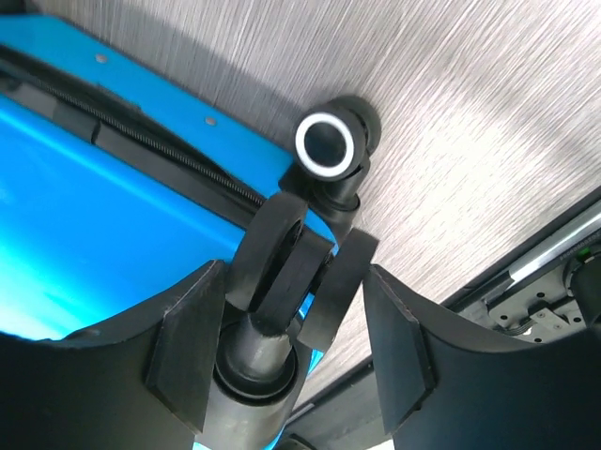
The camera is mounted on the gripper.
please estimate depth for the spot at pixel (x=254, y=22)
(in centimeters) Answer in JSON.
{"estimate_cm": 27.6}

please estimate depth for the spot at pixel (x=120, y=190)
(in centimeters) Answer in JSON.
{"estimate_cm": 21.6}

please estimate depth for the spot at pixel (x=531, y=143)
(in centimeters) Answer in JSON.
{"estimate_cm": 26.1}

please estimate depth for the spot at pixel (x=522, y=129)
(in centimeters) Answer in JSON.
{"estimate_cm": 25.8}

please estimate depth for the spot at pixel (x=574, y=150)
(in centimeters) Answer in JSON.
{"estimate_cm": 25.5}

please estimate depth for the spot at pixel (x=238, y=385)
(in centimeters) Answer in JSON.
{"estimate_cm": 18.5}

